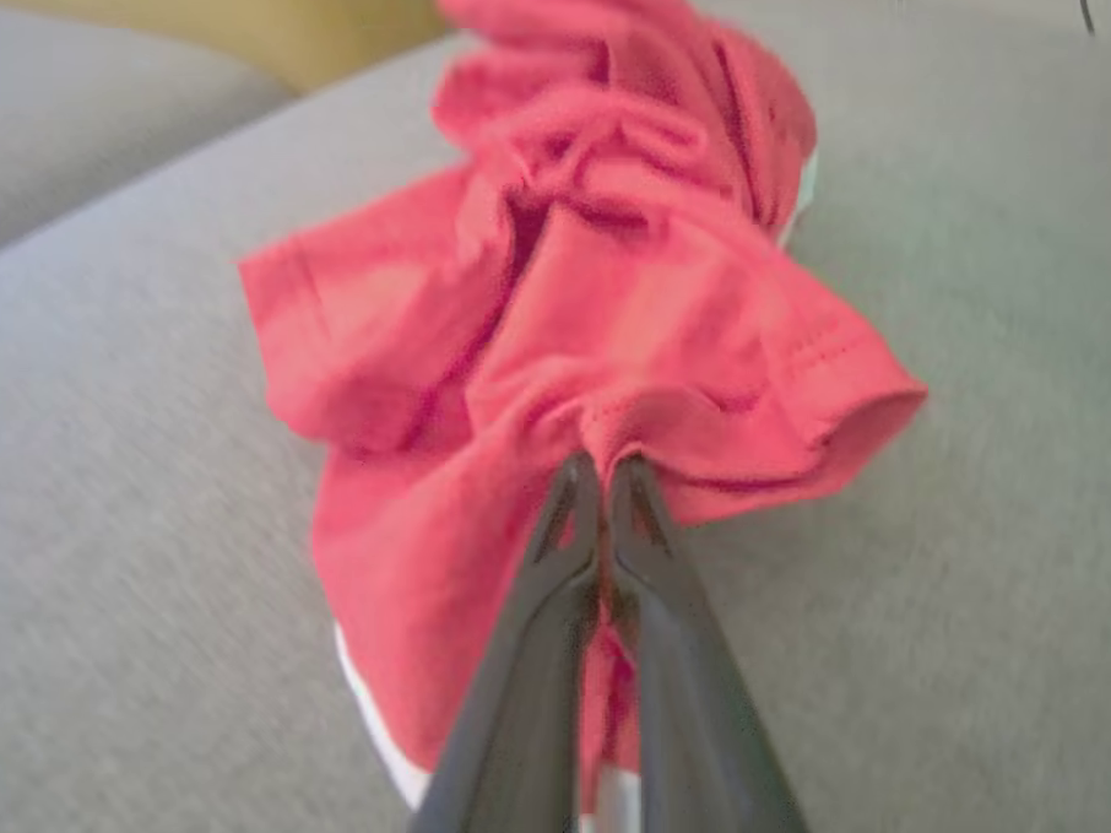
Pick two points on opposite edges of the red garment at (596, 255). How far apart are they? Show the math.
Physical span ≈ 15.8 cm
Edge pixels: (324, 442), (809, 110)
Span in the image = √((809 - 324)² + (442 - 110)²) = 588 px
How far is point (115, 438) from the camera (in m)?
0.166
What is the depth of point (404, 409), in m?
0.145
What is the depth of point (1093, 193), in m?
0.253
